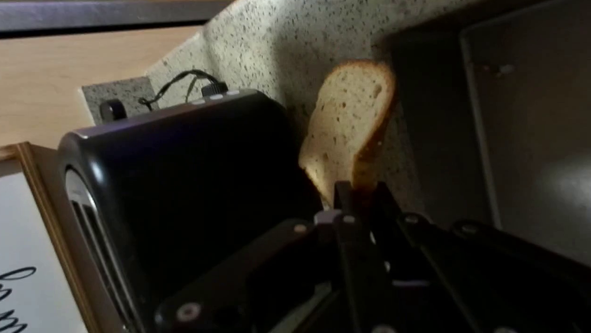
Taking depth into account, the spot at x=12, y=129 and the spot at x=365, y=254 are 548mm apart.
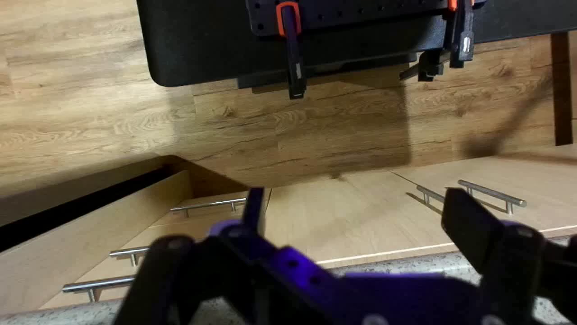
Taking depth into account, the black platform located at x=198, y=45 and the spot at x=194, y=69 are 32mm apart.
